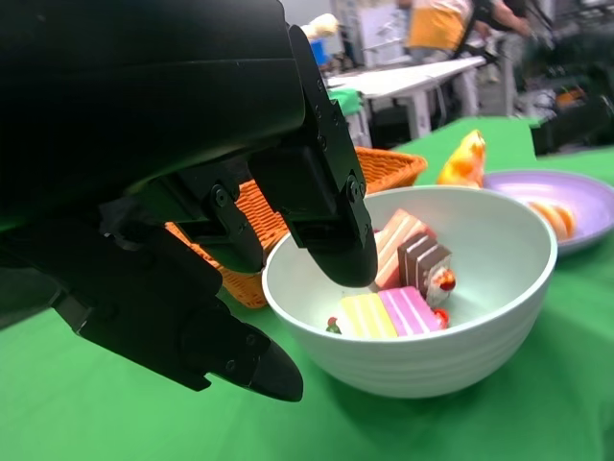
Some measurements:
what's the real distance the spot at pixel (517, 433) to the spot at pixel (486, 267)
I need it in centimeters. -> Approx. 12 cm.
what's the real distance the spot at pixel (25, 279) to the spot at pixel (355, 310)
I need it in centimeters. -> Approx. 84 cm.
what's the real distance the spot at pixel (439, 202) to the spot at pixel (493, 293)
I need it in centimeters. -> Approx. 9 cm.
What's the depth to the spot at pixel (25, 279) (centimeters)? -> Approx. 81 cm.
